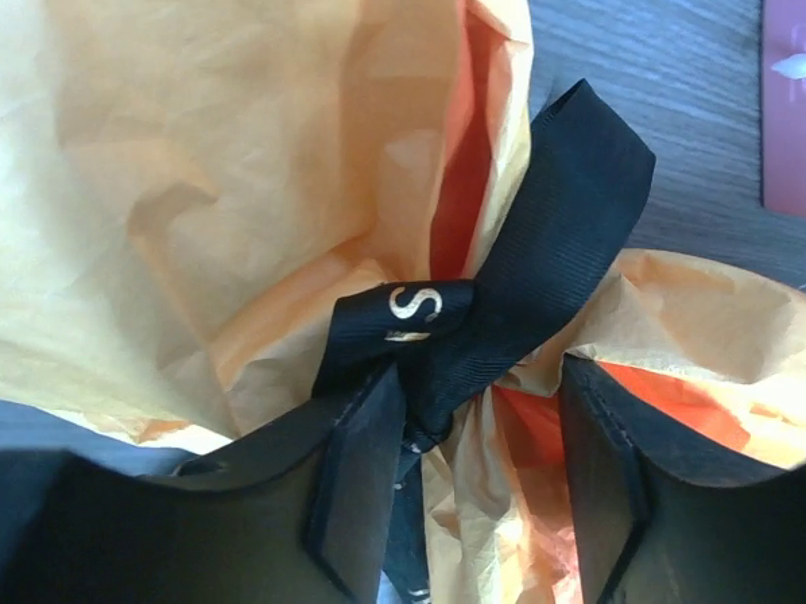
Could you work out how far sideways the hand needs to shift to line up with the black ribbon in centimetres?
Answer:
0.4 cm left.
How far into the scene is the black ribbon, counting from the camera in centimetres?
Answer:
Around 12.3 cm.
